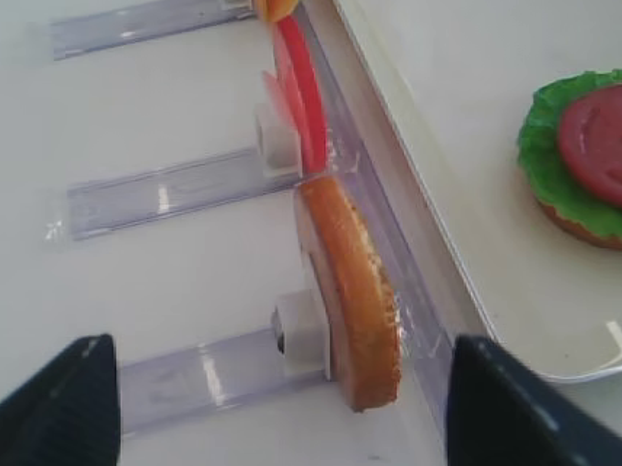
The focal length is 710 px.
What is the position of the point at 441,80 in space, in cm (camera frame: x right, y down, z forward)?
(7.9, -9.3, 43.2)

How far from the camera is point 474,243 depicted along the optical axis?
36.6cm

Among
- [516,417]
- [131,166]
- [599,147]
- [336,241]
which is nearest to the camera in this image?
[516,417]

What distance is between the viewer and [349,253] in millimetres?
255

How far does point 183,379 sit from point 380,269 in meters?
0.135

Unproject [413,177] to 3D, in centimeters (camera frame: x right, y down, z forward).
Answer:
(5.5, -3.0, 38.8)

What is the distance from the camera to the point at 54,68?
46.5cm

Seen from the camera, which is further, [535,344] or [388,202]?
[388,202]

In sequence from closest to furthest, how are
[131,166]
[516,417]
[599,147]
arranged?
[516,417] → [599,147] → [131,166]

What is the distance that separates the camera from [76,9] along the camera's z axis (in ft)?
1.631

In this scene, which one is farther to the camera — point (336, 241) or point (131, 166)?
point (131, 166)

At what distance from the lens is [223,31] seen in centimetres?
47.7

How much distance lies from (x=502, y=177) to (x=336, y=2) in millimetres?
168

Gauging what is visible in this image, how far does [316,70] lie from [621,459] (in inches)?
14.87

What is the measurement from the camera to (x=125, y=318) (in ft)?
1.189

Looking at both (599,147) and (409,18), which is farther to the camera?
(409,18)

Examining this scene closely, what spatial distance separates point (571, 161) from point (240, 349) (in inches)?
7.27

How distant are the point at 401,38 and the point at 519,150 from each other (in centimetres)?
12.2

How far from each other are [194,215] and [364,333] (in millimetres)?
165

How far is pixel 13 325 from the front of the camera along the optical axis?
36.4 cm

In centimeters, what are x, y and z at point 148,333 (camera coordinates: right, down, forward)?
(-8.2, 5.0, 35.8)

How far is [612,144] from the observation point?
0.356m

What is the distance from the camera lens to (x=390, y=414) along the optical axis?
32.6 centimetres
